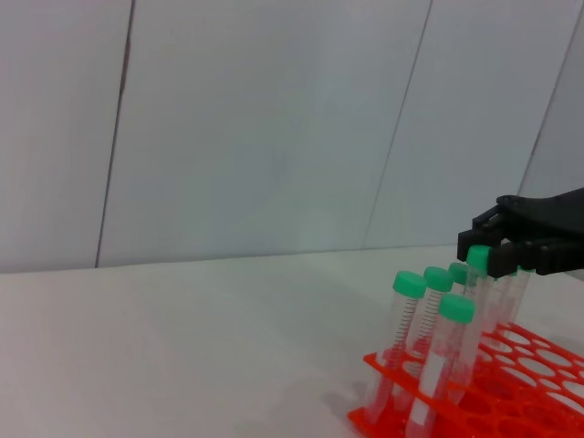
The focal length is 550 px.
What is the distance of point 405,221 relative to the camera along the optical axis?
845 mm

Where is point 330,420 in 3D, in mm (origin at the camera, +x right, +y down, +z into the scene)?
(32, 143, 401)

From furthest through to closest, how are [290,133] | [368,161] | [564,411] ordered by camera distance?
[368,161] → [290,133] → [564,411]

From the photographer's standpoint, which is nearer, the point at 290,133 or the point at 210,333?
the point at 210,333

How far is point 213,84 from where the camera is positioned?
56.5cm

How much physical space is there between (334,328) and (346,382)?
9.4cm

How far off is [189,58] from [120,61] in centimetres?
6.7

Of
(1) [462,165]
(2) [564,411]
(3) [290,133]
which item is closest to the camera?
(2) [564,411]

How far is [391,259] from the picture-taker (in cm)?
79.4

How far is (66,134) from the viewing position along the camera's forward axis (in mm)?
499

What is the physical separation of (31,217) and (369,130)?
41.7 cm

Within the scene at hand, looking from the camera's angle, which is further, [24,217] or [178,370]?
[24,217]

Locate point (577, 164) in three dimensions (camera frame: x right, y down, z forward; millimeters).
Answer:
(487, -95, 939)

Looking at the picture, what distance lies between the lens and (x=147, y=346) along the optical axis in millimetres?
437

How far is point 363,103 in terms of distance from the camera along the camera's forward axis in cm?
69.8

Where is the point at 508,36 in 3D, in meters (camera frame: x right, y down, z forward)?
(0.324, -0.269, 0.817)

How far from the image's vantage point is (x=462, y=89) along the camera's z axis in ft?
2.629

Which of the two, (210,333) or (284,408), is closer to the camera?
(284,408)

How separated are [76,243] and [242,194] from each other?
0.189 meters

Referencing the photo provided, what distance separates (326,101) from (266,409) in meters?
0.387

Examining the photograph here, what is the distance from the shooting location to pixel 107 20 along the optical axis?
19.02 inches

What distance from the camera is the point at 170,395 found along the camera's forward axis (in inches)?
15.17

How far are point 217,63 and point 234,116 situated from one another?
60 millimetres
